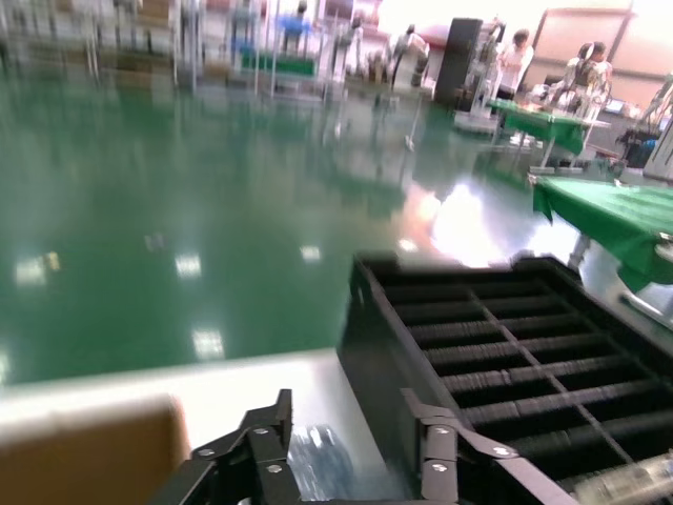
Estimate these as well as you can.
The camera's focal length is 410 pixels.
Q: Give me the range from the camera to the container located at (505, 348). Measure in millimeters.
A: 466
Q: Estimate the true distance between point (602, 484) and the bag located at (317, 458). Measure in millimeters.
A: 257
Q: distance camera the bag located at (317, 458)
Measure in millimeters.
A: 433
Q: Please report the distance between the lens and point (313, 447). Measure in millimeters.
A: 444
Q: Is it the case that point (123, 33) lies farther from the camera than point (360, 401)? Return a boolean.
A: True
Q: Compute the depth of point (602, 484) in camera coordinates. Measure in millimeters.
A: 301
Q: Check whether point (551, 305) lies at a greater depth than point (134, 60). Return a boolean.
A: False
